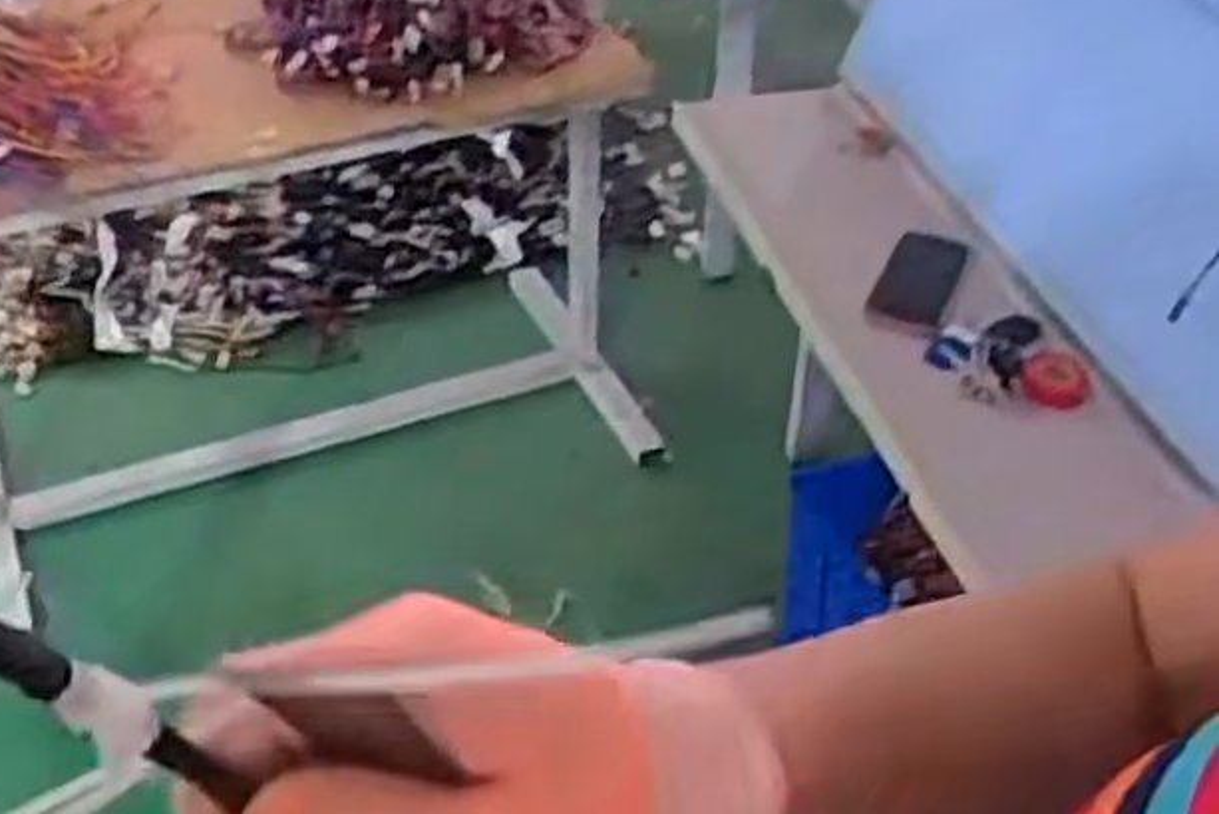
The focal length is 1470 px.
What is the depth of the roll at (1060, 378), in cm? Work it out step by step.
Edges: (1018, 378), (1093, 378)
Real size: about 6.4 cm
Apparent size = 1093 - 1018 = 75 px
Depth = focal length * real size / apparent size = 1470 * 6.4 / 75 = 125.4 cm
